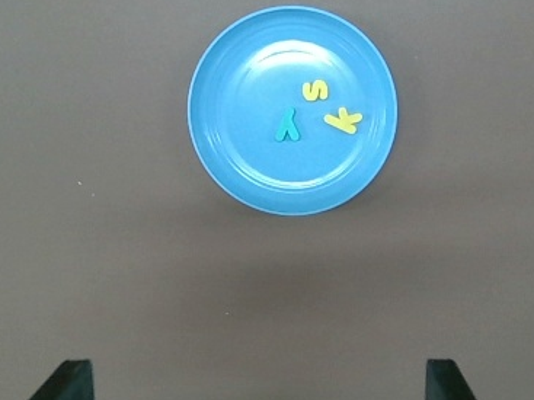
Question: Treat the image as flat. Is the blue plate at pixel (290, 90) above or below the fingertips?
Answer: above

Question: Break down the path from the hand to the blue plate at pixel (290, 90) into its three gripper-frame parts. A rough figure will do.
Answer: right 3 mm / up 94 mm / forward 390 mm

